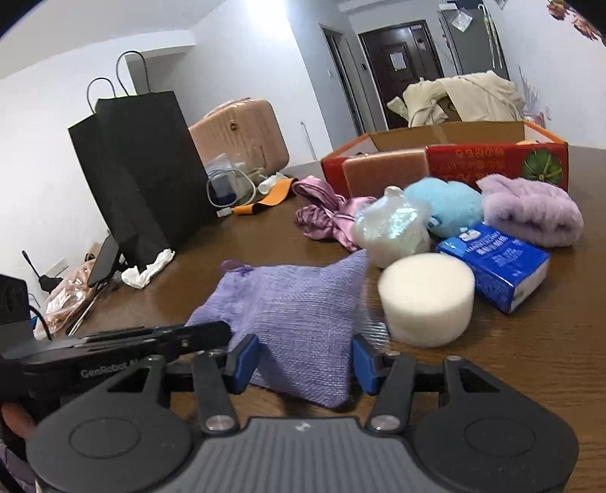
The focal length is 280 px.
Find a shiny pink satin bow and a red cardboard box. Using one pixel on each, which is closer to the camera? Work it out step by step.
Shiny pink satin bow: at (329, 216), depth ≈ 29.3 cm
Red cardboard box: at (461, 151), depth ≈ 26.0 cm
Depths: 26.0 < 29.3
Closer to the camera: red cardboard box
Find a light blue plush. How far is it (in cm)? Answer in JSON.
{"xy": [455, 202], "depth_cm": 22.0}
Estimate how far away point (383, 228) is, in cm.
20.1
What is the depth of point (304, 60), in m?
2.233
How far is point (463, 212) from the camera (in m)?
0.213
